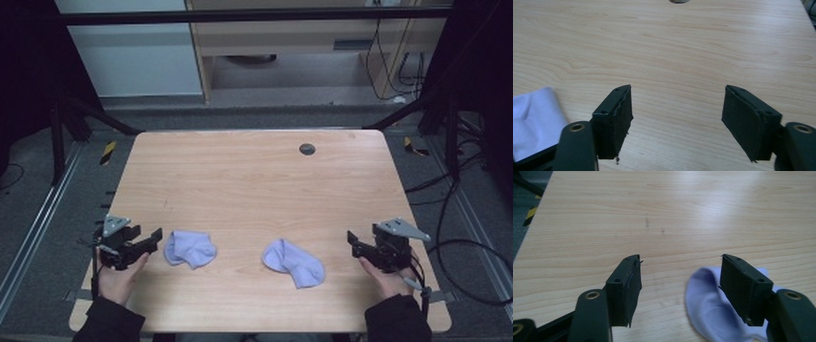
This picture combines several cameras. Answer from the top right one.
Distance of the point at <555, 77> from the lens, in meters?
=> 0.224 meters
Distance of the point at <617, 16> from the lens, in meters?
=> 0.328 meters
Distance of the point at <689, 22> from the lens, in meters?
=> 0.295 meters
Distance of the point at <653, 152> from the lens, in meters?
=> 0.150 meters
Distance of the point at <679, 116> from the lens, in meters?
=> 0.173 meters
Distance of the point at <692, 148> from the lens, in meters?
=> 0.150 meters
